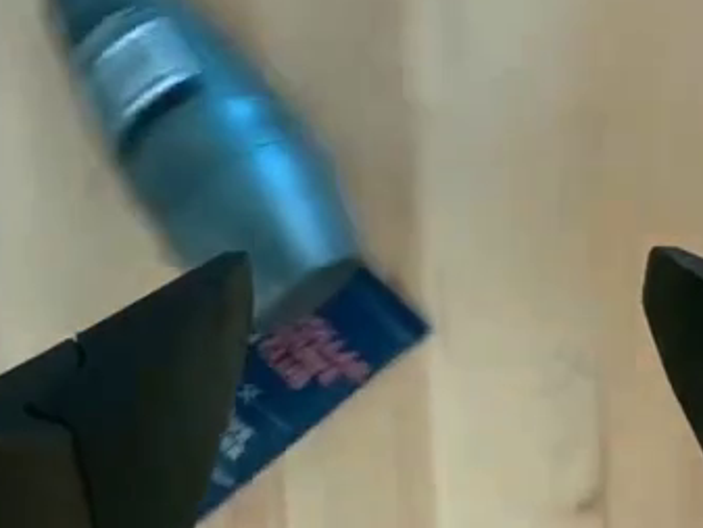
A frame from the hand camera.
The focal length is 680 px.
Is the grey tube located at (199,157) less than 4cm away from the gripper tips or not? Answer: Nope
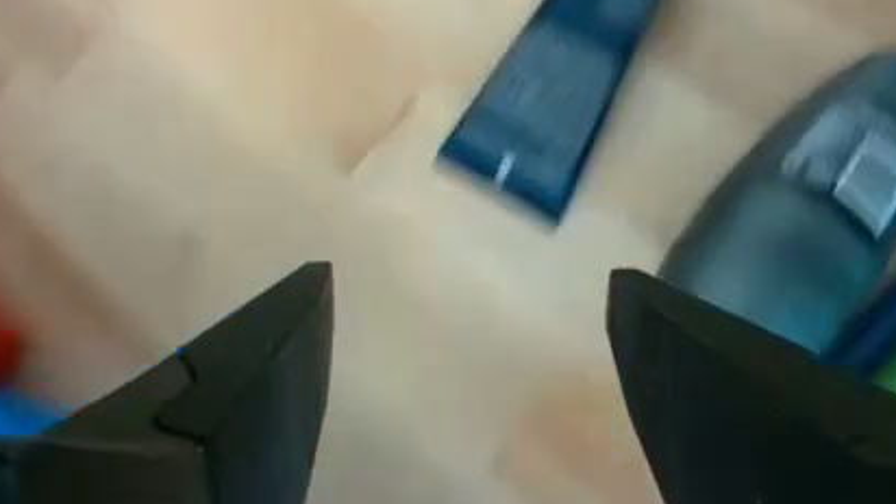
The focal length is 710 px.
Is the grey bottle located at (816,209) less than 19cm away from the gripper tips or not? Answer: Yep
